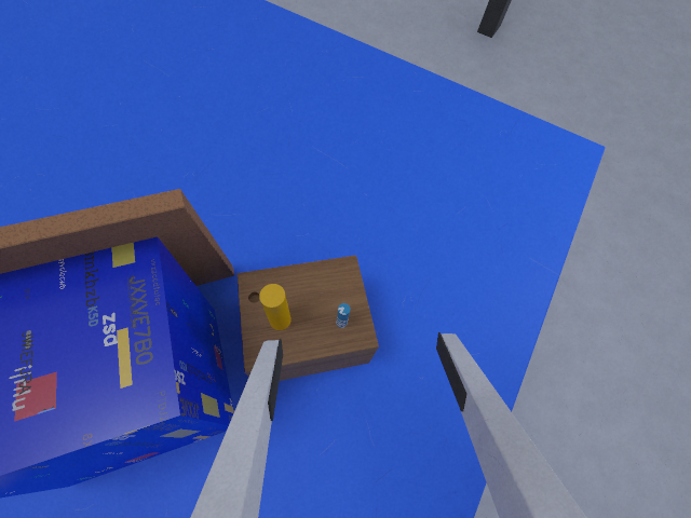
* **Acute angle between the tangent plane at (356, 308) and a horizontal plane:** 0°
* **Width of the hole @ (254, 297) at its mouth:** 0.8cm
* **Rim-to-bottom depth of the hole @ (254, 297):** 0.6cm
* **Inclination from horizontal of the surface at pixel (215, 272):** 78°
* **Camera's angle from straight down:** 28°
